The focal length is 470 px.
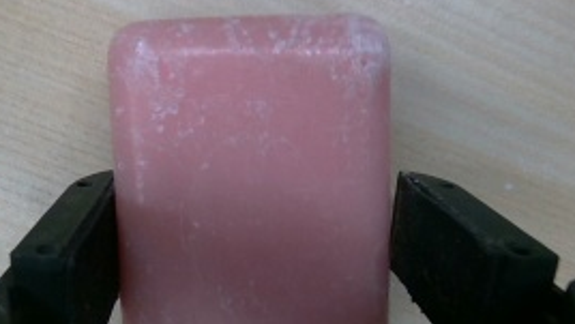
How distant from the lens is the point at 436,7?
0.117m

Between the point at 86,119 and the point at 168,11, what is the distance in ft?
0.105

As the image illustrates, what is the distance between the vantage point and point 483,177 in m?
0.122

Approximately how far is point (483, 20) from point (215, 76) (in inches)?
2.96

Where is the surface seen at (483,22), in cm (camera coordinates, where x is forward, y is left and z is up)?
(11.9, -4.6, 3.3)

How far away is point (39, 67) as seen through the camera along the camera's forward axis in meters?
0.104

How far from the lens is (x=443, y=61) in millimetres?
118

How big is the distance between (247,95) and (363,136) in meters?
0.020

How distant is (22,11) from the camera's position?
103mm

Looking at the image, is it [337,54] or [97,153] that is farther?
[97,153]

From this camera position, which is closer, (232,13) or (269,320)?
(269,320)

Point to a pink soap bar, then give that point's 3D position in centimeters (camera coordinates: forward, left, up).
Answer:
(252, 228), at (7.8, 0.6, -1.1)

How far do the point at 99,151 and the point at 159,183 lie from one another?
0.040m

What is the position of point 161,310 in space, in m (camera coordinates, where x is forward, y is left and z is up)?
(0.079, 0.022, -0.026)

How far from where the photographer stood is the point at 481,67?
12.0 centimetres

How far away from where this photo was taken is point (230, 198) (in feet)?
0.254

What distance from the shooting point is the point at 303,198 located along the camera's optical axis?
0.079 metres
